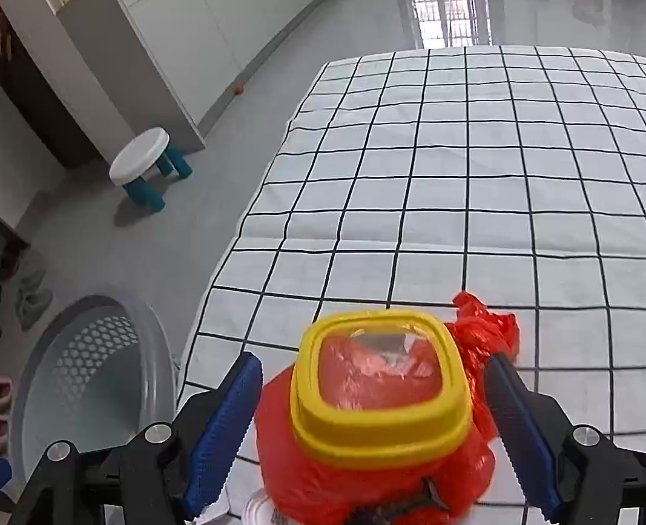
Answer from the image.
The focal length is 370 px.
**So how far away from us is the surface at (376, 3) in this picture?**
192.9 cm

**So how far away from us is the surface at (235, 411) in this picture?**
9.5 cm

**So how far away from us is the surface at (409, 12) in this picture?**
169.9 cm

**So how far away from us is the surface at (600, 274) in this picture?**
19.0 cm

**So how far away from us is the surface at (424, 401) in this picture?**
11.6 cm

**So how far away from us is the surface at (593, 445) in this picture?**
5.8 cm

